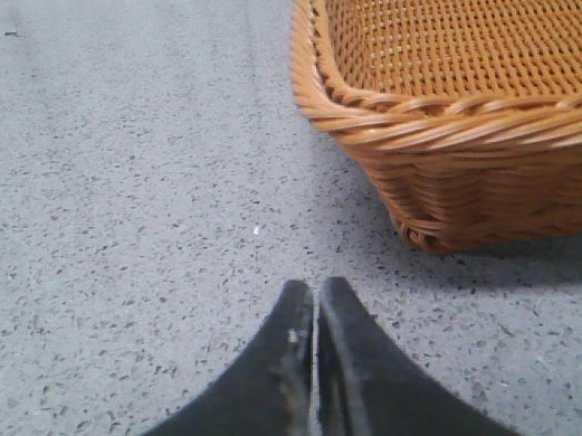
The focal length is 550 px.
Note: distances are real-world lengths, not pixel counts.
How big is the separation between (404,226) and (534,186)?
4.6cm

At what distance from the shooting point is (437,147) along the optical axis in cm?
13.2

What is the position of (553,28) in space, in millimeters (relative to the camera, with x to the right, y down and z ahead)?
(152, -110, 311)

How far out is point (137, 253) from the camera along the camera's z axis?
0.21m

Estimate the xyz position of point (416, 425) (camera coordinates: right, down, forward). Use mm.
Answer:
(14, 23, 62)

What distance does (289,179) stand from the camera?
0.24 meters

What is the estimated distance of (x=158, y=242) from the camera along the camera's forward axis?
0.707 feet

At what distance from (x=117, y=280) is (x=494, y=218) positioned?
0.429 ft

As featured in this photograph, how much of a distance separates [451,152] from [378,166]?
26 millimetres

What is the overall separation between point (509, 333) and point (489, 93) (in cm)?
13.7

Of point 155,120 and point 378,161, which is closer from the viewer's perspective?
point 378,161

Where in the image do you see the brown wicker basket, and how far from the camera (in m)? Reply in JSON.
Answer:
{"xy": [490, 122], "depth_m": 0.130}

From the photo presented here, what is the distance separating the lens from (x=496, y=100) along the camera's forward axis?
13.4 cm

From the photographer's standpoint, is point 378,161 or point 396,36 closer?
point 378,161

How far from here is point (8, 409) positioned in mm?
163

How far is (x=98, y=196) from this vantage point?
245 millimetres

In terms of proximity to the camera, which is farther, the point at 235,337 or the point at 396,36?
the point at 396,36

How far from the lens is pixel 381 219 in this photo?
211 mm
